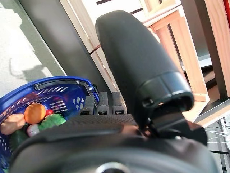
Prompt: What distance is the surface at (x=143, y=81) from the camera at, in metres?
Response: It's roughly 0.056 m from the lens.

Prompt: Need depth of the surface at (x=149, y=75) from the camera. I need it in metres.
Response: The camera is 0.055 m from the surface at (x=149, y=75).

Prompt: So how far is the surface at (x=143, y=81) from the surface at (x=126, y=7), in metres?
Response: I'd say 0.493 m.

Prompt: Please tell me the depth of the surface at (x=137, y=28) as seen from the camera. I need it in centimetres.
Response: Roughly 6.9 cm.

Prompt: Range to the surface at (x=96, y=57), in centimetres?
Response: I'd say 33.1 cm.

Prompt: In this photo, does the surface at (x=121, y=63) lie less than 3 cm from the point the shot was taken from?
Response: No.

